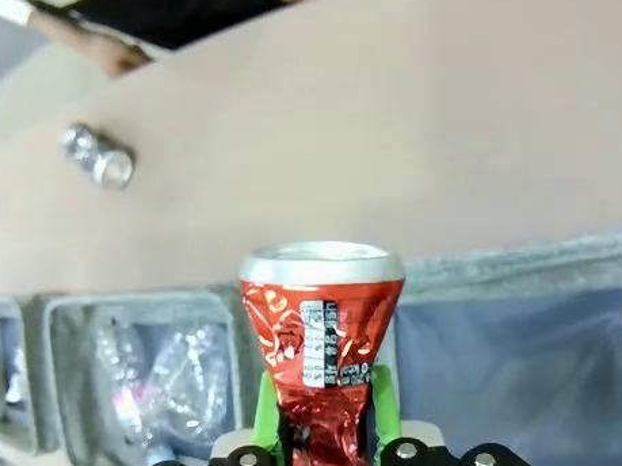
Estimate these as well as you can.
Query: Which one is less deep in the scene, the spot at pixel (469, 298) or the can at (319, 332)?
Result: That's the can at (319, 332).
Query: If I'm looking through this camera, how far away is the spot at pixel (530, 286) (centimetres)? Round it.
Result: It's 34cm away.
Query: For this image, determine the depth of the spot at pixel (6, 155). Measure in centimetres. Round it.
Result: It's about 77cm away.
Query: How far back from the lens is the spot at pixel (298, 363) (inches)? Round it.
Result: 5in.
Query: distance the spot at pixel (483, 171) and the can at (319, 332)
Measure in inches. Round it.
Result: Just about 12in.
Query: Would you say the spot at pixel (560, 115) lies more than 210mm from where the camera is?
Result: Yes.
